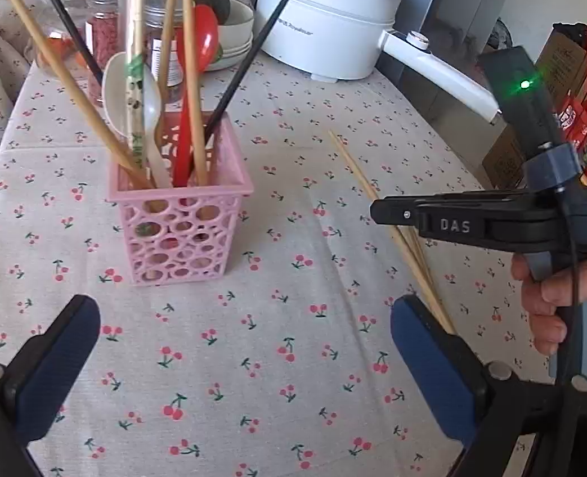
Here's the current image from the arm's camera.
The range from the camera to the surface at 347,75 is 0.48 metres.
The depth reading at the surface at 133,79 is 0.16 metres.
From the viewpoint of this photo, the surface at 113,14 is 0.25 metres away.
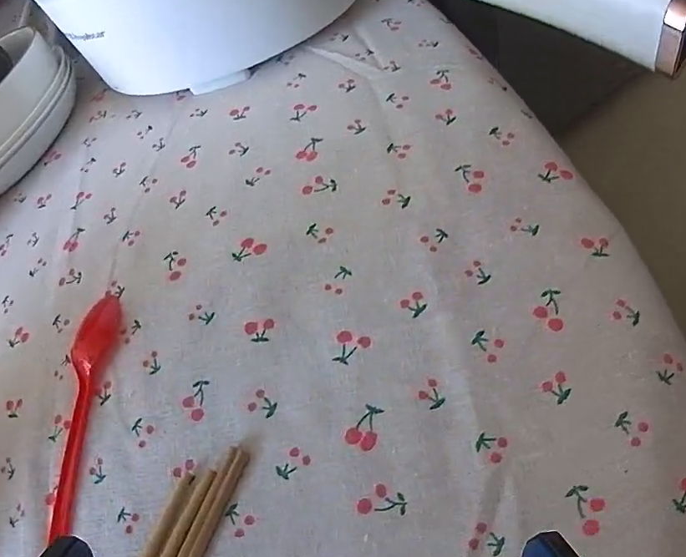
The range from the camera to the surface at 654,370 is 0.17 metres.
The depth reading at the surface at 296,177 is 0.26 metres.
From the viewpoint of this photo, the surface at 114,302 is 0.25 metres away.
